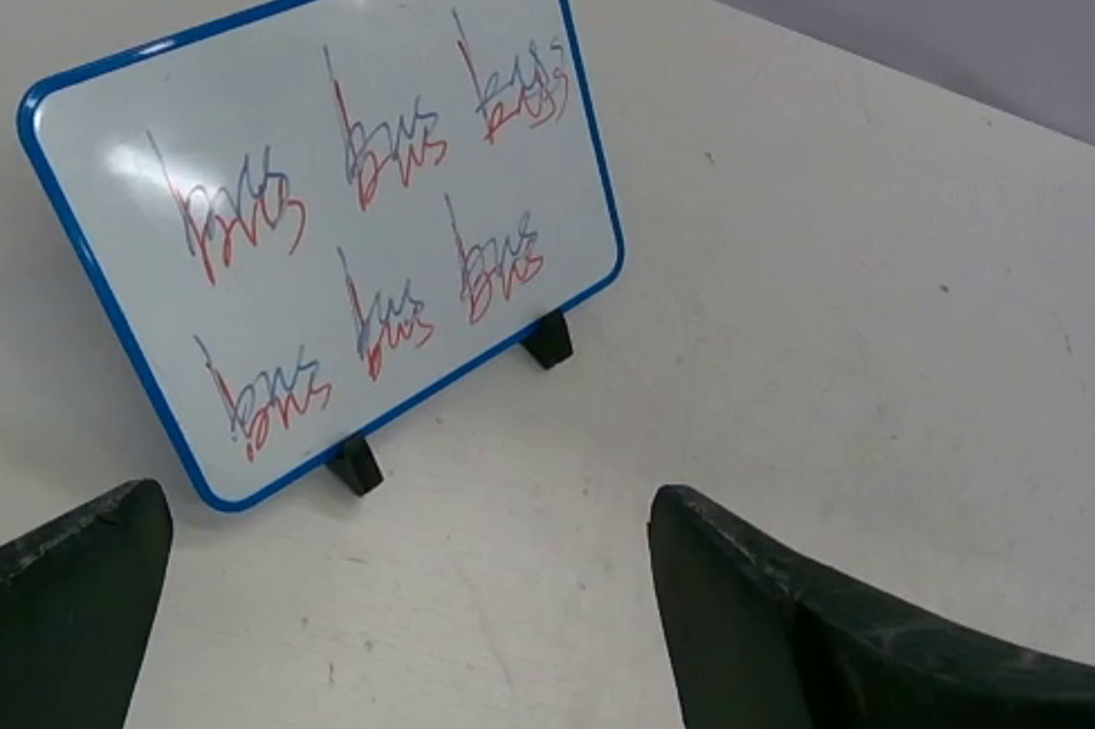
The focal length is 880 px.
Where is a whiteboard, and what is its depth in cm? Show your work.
Pixel: (326, 194)
Edges: (273, 2), (413, 405)
Span in pixels = √((413 - 273)² + (405 - 2)²) = 427 px
Physical span ≈ 20.9 cm
Distance from the camera = focal length × physical span / span in pixels = 880 × 20.9 / 427 = 43.1 cm
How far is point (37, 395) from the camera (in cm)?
45.2
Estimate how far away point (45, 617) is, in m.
0.104
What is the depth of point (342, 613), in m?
0.451
